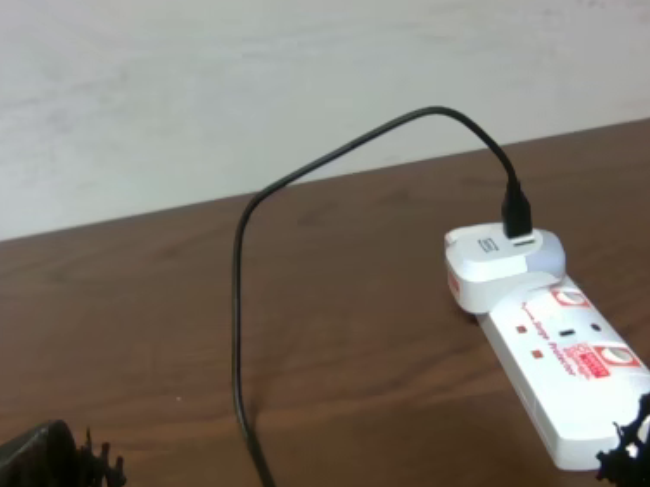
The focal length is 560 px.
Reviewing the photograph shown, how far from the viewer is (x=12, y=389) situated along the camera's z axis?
15.51 inches

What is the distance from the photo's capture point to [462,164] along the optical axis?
1.910 ft

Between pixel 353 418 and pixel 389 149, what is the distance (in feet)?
1.175

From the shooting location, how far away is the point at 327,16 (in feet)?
1.766

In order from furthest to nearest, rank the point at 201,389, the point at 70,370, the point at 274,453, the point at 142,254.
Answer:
1. the point at 142,254
2. the point at 70,370
3. the point at 201,389
4. the point at 274,453

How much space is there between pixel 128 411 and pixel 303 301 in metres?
0.141

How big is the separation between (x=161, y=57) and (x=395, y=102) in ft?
0.765

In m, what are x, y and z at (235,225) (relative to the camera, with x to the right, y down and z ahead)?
(-0.086, -0.017, 0.552)

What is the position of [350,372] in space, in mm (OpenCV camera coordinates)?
(16, 80, 346)

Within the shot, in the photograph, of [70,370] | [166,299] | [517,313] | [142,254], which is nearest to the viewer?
[517,313]

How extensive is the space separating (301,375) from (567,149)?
38.9 centimetres

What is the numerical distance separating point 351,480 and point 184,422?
0.113 m

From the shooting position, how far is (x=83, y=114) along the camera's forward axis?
0.569 m

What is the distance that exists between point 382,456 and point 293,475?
0.048 m

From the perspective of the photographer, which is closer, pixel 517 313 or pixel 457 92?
pixel 517 313

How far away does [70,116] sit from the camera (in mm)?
569

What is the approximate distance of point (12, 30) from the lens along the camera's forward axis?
1.736ft

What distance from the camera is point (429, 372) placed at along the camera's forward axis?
0.334m

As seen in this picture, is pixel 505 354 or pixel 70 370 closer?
pixel 505 354

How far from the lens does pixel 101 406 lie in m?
0.362

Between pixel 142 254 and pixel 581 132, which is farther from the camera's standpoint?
pixel 581 132

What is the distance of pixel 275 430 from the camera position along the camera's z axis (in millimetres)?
317

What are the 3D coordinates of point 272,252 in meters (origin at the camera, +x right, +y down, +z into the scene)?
(-0.045, 0.009, 0.493)
